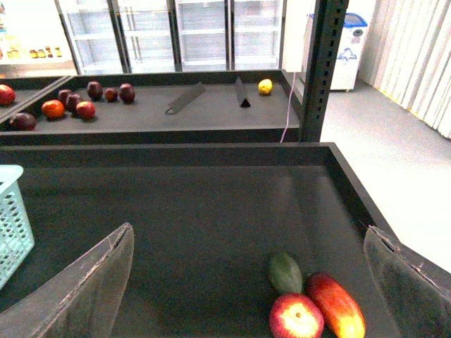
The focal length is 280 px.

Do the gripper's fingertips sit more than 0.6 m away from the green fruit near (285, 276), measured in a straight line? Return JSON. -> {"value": false}
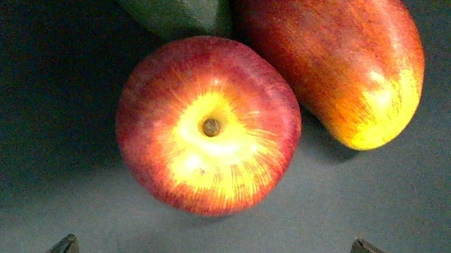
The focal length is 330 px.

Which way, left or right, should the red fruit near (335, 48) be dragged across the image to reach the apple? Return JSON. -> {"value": "left"}
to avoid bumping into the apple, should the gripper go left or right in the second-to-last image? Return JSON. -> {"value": "left"}
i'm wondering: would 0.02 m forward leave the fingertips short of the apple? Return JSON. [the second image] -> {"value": true}
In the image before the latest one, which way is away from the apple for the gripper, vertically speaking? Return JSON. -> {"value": "up"}
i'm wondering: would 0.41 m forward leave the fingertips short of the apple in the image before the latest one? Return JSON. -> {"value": false}
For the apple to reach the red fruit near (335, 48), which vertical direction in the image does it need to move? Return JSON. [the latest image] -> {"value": "up"}
